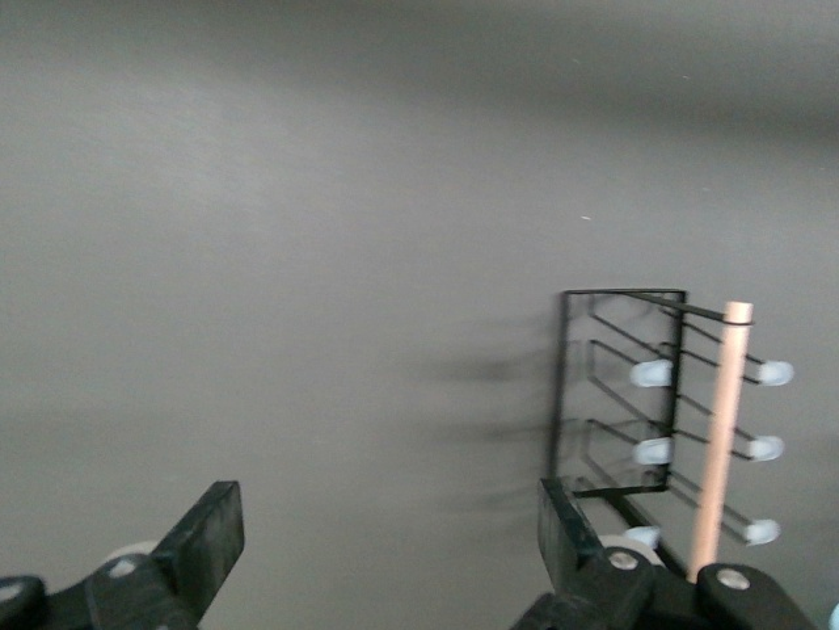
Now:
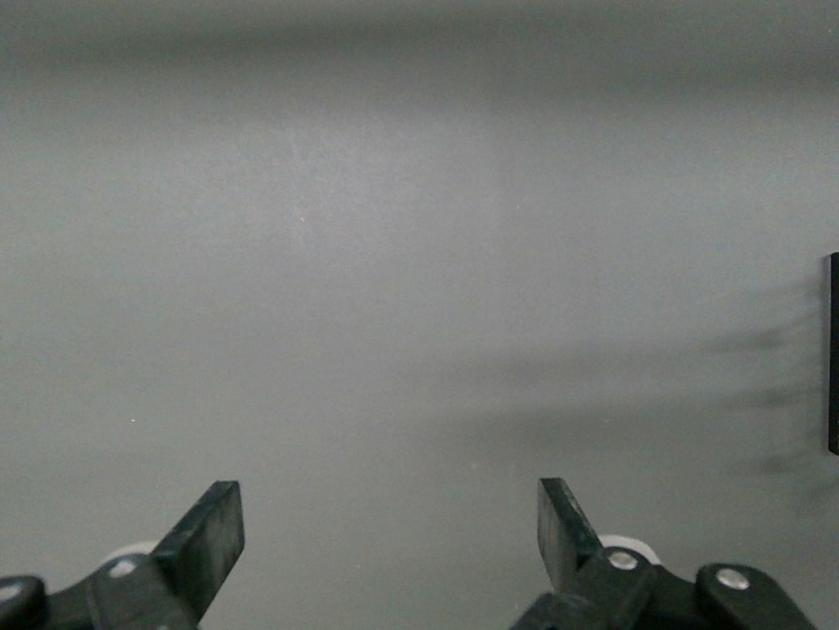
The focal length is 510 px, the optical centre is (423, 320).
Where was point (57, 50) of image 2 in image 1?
out of view
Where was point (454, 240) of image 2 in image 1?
[157, 223]
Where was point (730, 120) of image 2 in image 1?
[472, 135]
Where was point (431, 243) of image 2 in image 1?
[131, 223]
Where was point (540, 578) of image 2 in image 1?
[238, 604]
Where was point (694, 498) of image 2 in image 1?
[408, 529]
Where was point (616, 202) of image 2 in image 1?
[344, 206]
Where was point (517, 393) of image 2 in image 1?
[221, 401]
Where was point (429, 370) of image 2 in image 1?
[121, 366]
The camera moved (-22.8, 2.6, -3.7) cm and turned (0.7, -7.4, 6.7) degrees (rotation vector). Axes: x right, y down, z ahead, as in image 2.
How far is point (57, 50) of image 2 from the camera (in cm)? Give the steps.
Match in image 1: out of view, so can't triangulate
Depth by eye: about 52.4 cm
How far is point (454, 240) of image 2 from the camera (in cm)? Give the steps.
Match in image 1: (157, 223)
Lens distortion: small
Corrected for the turn = (157, 223) rotated by (-0.7, 7.4, -6.7) degrees = (228, 261)
Shift in x = 228 - 454 = -226 px
Pixels from centre = 228 - 423 = -195 px
Depth = (focal length * move right - pixels from centre * move ahead) / shift = (510 * (-22.8) - (-195) * (-3.7)) / (-226) = (-11628 - 721.5) / (-226) = -12349.5 / (-226) = 54.6 cm
